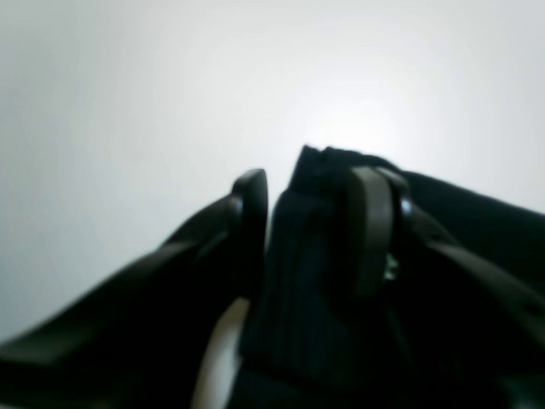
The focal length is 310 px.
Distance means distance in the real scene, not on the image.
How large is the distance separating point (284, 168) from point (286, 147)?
1.2 centimetres

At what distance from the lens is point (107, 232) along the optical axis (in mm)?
163

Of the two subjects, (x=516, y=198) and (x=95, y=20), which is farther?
(x=95, y=20)

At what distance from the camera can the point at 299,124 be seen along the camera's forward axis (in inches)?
6.61

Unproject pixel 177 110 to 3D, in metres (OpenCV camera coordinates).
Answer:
(-0.051, -0.052, 0.178)

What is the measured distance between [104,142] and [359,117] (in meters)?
0.138

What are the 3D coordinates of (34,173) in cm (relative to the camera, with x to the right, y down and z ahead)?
(-12.3, -1.6, 17.7)

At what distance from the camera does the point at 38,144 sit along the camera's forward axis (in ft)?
0.597

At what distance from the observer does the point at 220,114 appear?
0.175 meters

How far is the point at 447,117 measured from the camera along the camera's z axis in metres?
0.159

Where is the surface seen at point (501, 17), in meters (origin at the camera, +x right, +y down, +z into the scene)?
(0.140, -0.115, 0.173)

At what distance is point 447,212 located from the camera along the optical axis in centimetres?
13.1

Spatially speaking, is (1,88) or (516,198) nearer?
(516,198)

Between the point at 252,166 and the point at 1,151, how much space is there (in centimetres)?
13.6

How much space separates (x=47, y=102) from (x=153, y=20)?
0.254 ft

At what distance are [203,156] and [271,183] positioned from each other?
0.040 m

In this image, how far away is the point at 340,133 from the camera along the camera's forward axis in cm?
16.4

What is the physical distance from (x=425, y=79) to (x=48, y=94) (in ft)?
0.704

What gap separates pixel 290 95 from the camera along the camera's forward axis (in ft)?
0.569

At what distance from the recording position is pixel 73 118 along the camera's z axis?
0.184 m
